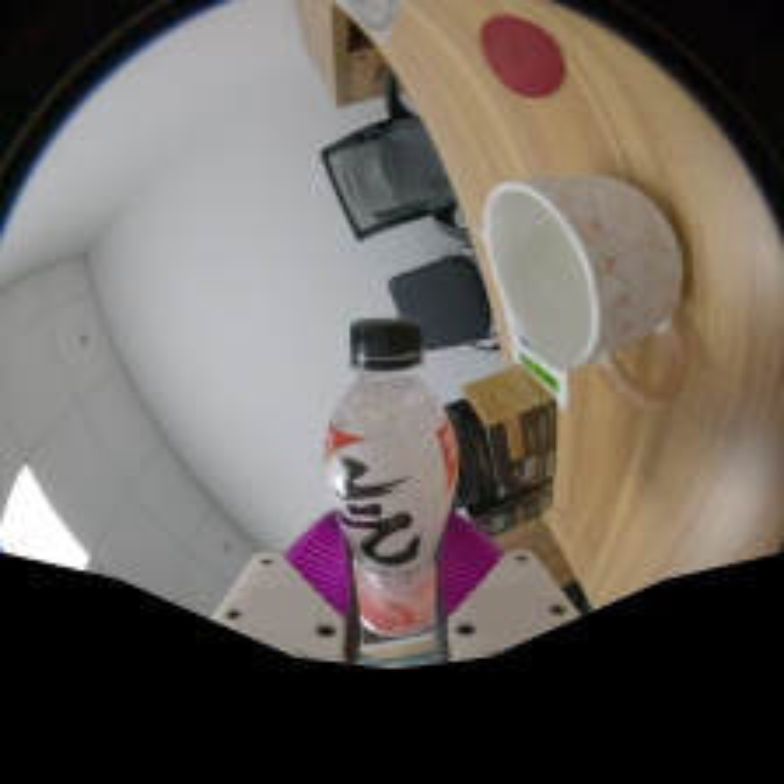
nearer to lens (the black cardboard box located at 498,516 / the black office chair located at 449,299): The black cardboard box.
